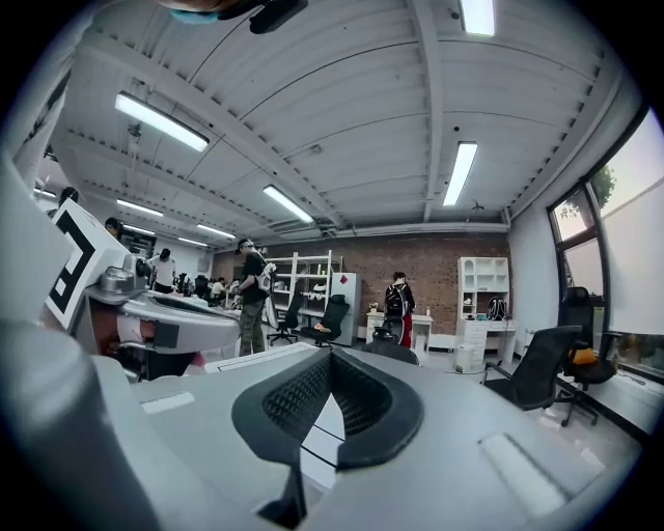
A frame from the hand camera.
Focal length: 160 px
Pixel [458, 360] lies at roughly 179 centimetres from the camera.
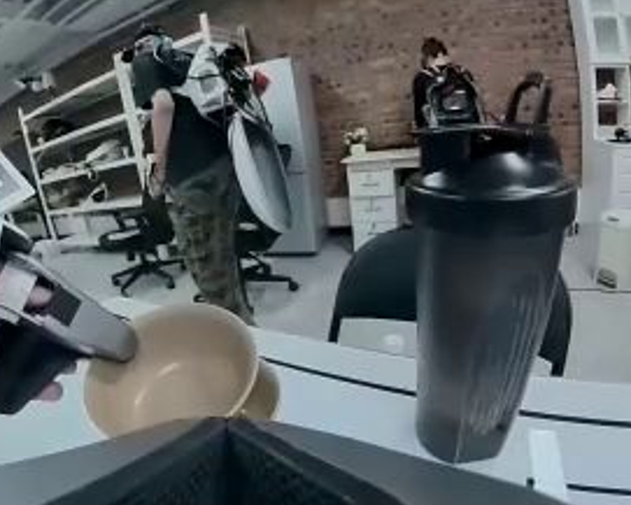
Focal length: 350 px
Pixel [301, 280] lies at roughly 246 centimetres from the camera.
